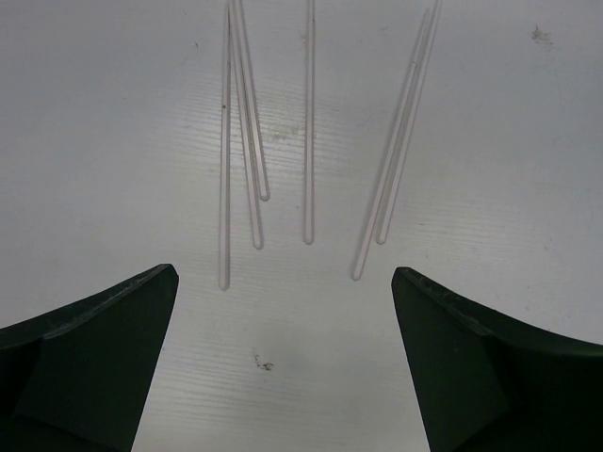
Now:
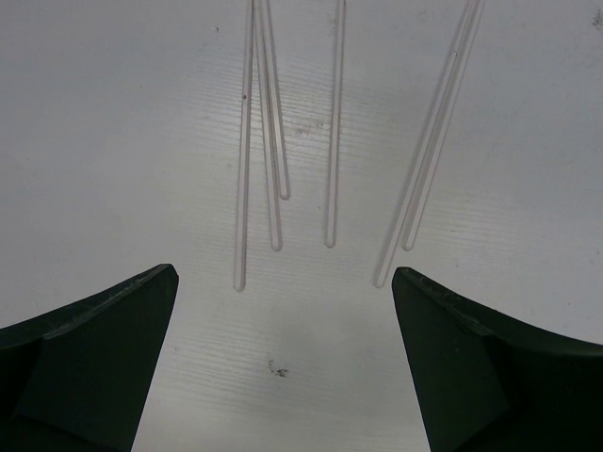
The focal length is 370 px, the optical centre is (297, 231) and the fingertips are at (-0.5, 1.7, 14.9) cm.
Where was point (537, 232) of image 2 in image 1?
[497, 222]
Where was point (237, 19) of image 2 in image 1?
[215, 35]
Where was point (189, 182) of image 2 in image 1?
[173, 187]
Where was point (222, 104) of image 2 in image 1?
[203, 114]
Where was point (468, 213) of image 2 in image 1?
[434, 207]
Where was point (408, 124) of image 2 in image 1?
[376, 129]
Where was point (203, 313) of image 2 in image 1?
[189, 312]
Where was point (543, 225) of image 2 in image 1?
[501, 216]
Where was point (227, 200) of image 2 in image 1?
[210, 203]
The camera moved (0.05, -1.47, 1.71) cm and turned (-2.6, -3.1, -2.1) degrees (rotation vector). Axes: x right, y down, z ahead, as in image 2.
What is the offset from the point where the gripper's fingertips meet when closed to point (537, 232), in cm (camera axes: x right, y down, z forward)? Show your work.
In image 1: (497, 222)
Lens distortion: small
Corrected for the turn = (497, 222) rotated by (2.6, 3.1, 2.1) degrees = (525, 213)
Shift in y = 213 − 232 = -19 px
Pixels from centre = 213 − 231 = -18 px
Depth = (focal length × move down − pixels from centre × move ahead) / shift = (370 × (-1.47) − (-18) × 1.71) / (-19) = (-543.9 − (-30.78)) / (-19) = -513.12 / (-19) = 27.0 cm
Right of the camera ≈ 17.7 cm
Down from the camera ≈ 0.0 cm
Offset = (right, down, depth) − fingertips = (17.7, 0.0, 27.0) − (-0.5, 1.7, 14.9) = (18.2, -1.7, 12.1) cm
Would the fingertips close on that exact spot? no
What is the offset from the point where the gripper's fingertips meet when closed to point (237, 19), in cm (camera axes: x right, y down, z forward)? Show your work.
In image 1: (215, 35)
Lens distortion: small
Corrected for the turn = (215, 35) rotated by (2.6, 3.1, 2.1) degrees = (242, 12)
Shift in y = 12 − 19 = -7 px, too small to triangulate
Depth ≈ 27.8 cm
Right of the camera ≈ -4.6 cm
Down from the camera ≈ -16.2 cm
Offset = (right, down, depth) − fingertips = (-4.6, -16.2, 27.8) − (-0.5, 1.7, 14.9) = (-4.1, -17.9, 12.9) cm
Would the fingertips close on that exact spot? no
